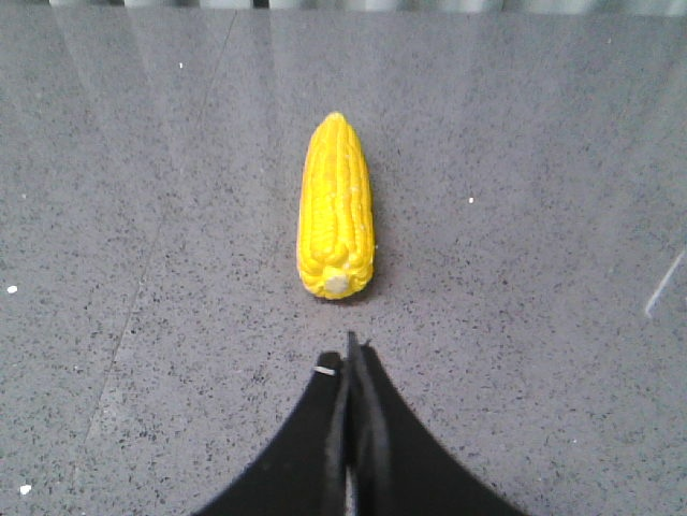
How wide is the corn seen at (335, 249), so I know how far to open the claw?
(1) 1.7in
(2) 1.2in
(1) 1.7in
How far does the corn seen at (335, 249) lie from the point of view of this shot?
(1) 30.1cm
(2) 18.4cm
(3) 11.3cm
(1) 30.1cm
